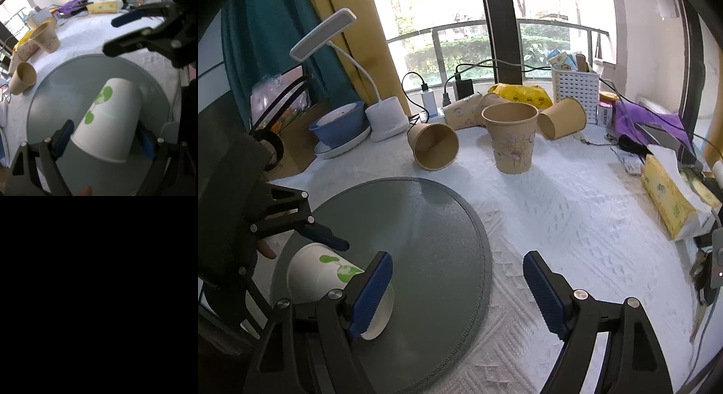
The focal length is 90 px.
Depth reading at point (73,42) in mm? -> 217 millimetres
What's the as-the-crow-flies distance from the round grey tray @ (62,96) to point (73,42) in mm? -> 157 millimetres
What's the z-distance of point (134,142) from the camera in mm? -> 122 millimetres
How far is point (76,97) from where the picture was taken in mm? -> 164 millimetres
